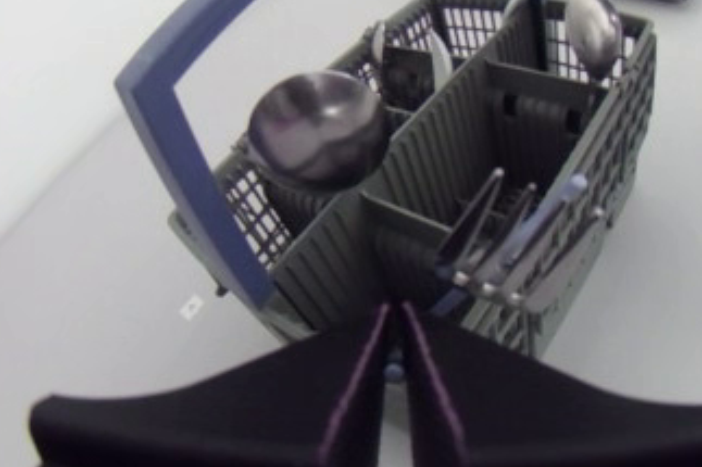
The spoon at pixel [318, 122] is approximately 4.1 cm in width.
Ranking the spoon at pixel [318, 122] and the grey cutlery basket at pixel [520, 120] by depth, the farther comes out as the grey cutlery basket.
